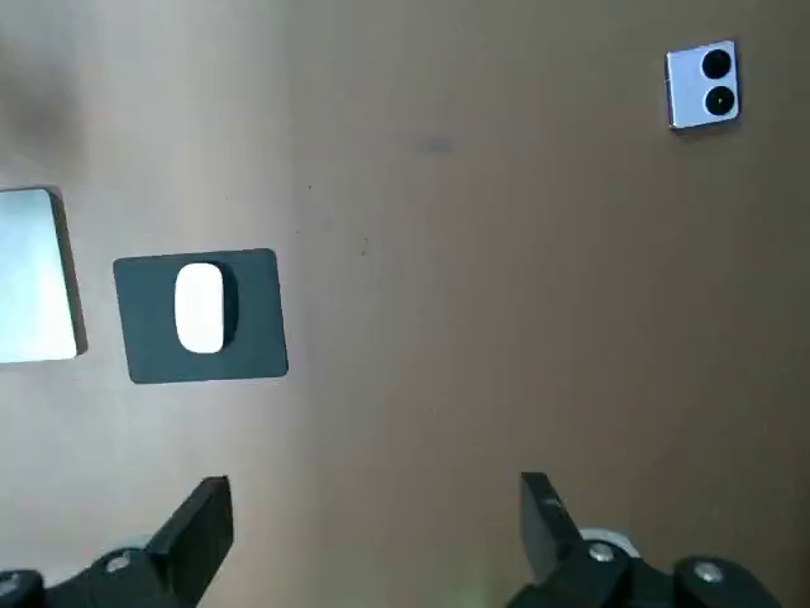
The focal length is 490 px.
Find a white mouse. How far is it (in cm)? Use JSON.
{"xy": [198, 288], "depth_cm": 59.3}
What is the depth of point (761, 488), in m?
0.629
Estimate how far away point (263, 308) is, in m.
0.612
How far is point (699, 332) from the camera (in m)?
0.604
